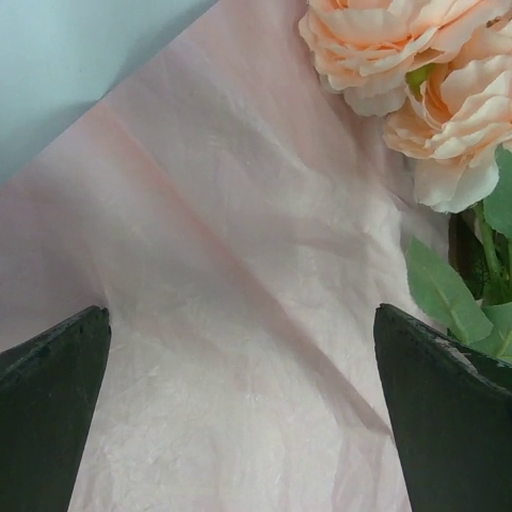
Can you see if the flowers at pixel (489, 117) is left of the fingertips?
no
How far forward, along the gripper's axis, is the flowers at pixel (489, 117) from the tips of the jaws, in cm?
3.5
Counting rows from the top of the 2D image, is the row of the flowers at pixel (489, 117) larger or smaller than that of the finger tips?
smaller
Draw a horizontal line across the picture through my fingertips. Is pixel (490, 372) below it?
yes
